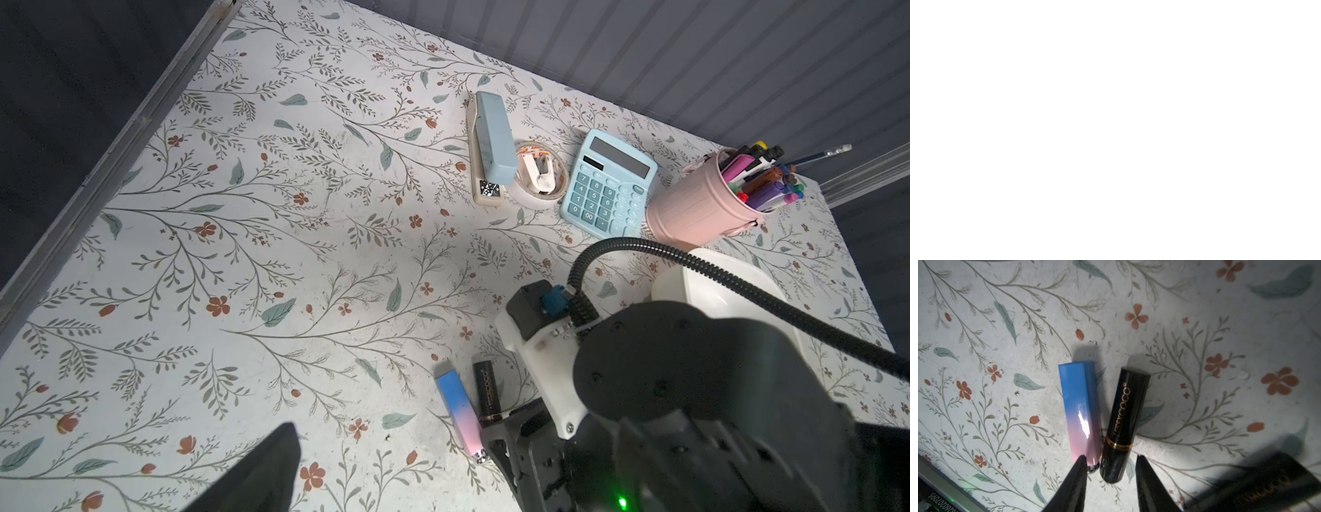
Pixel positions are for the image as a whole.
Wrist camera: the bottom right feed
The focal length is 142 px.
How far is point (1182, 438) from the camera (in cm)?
10.2
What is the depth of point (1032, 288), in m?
0.103
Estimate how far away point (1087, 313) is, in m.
0.098
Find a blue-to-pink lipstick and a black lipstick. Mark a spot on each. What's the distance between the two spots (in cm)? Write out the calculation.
Blue-to-pink lipstick: at (1080, 408), depth ≈ 9.2 cm
Black lipstick: at (1125, 416), depth ≈ 8.8 cm
Difference across the image ≈ 2.9 cm
Depth difference = 9.2 - 8.8 = 0.4 cm
Straight-line distance = √(difference across the image² + depth difference²) = √(2.9² + 0.4²) = 2.9 cm
